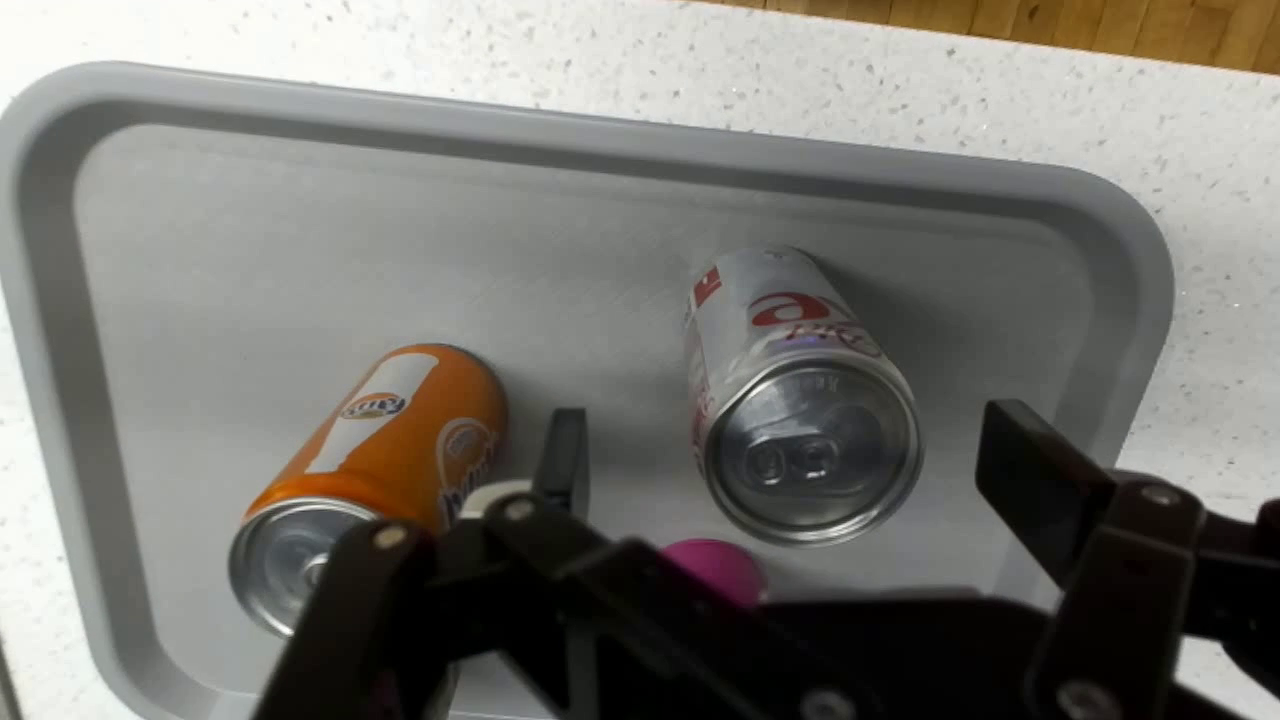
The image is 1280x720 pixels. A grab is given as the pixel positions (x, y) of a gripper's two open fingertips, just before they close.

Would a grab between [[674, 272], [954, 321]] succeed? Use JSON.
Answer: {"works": false, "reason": "slips"}

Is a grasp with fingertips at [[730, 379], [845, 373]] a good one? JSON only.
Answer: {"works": false, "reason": "too_narrow"}

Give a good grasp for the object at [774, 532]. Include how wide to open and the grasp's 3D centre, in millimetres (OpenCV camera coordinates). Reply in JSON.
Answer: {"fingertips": [[663, 448], [925, 349]], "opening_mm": 77, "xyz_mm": [40, 14, 203]}

